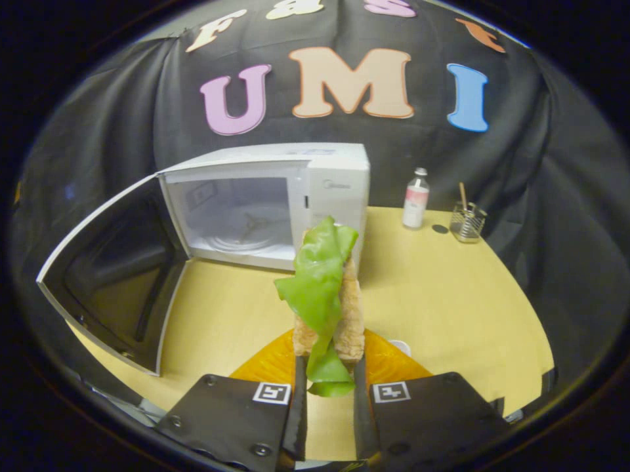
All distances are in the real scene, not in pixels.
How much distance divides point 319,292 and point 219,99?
73.4 cm

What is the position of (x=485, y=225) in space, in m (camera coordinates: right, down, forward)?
(0.697, -0.056, 0.656)

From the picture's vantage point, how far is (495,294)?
32.7 centimetres

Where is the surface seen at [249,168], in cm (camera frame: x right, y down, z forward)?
(-10.7, -12.2, 31.0)

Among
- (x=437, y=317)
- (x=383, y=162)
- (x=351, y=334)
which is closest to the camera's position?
(x=351, y=334)

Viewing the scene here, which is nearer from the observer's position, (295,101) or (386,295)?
(386,295)

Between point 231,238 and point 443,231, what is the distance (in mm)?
594

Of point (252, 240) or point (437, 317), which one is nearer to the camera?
point (437, 317)

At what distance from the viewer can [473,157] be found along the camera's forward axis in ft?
1.67

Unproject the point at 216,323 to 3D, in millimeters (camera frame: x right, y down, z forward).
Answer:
(-184, 179, 324)

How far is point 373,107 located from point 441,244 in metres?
0.49

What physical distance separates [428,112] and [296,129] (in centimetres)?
40.9

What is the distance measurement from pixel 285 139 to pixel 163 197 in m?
0.41

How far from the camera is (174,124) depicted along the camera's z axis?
0.53 meters

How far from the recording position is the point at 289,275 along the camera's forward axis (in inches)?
17.37

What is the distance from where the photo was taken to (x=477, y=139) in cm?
46.3

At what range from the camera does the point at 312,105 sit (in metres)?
0.51

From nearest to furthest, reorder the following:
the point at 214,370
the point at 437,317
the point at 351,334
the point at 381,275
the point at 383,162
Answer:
1. the point at 351,334
2. the point at 214,370
3. the point at 437,317
4. the point at 381,275
5. the point at 383,162

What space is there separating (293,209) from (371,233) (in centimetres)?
28.7

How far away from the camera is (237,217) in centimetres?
45.6

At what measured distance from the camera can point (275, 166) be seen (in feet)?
0.99

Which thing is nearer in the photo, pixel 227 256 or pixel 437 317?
pixel 437 317

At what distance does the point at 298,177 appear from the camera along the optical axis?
0.31m
